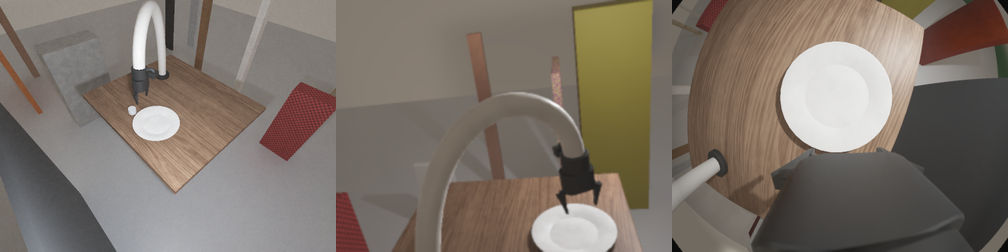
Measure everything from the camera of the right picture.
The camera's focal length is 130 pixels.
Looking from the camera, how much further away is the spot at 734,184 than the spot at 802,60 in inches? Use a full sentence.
The spot at 734,184 is farther from the camera than the spot at 802,60 by 2.0 inches.
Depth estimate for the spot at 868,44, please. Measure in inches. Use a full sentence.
The distance from the camera to the spot at 868,44 is 9.5 inches.
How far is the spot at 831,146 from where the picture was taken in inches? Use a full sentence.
The depth of the spot at 831,146 is 10.3 inches.
